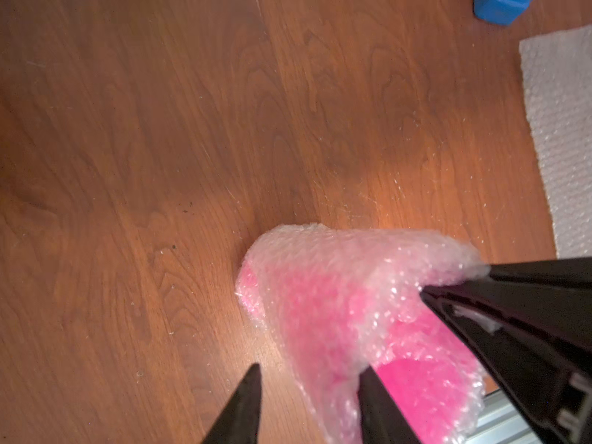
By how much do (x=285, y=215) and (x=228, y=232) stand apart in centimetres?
5.8

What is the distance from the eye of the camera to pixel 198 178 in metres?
0.25

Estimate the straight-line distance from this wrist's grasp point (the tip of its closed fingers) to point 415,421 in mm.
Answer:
67

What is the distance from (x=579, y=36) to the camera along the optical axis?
289 mm

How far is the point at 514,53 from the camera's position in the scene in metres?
0.28

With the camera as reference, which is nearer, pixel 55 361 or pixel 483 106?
pixel 55 361

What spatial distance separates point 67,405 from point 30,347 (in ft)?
0.20

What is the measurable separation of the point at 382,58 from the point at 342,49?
0.04 m

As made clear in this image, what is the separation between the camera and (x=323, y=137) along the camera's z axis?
0.26 meters

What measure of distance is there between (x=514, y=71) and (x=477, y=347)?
335 millimetres

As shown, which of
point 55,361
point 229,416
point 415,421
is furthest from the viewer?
point 55,361

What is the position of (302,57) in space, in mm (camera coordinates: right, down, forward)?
(8, -156, 256)

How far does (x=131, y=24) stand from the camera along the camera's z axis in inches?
9.42

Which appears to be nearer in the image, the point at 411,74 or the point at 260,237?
the point at 260,237

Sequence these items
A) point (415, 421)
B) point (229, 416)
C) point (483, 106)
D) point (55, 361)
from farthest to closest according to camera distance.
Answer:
point (483, 106) > point (55, 361) > point (415, 421) > point (229, 416)

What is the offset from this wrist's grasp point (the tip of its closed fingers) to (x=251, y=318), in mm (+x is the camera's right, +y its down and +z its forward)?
(-51, 39, 158)

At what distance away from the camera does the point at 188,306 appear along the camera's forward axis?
0.817 ft

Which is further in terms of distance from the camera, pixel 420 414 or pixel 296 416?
pixel 296 416

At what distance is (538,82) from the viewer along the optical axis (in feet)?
0.93

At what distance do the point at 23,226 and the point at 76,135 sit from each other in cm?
8.6

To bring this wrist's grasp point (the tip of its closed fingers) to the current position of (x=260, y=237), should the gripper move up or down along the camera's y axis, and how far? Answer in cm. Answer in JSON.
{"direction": "up", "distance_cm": 3.8}

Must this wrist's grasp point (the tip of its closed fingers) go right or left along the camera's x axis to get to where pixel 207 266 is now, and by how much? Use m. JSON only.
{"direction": "left", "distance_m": 0.093}

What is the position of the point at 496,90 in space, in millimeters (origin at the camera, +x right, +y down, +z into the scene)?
(238, -146, 280)

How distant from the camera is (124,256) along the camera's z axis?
0.794 feet

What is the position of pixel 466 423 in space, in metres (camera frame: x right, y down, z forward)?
(0.081, 0.089, 0.110)

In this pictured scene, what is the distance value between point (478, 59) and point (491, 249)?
211 mm

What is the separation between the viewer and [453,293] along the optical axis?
0.11 metres
